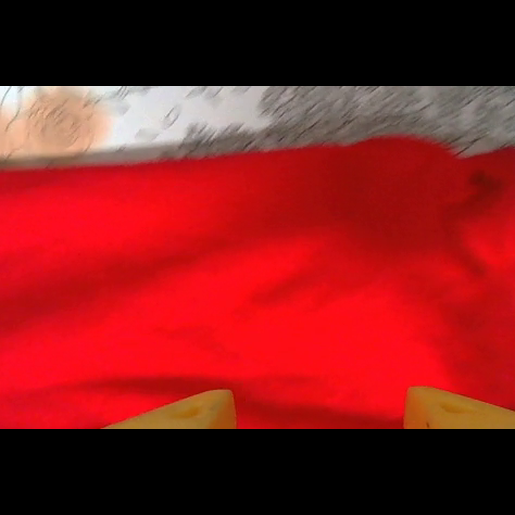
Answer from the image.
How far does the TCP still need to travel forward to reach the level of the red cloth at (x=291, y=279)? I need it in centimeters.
7.5
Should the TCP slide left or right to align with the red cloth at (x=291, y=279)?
left
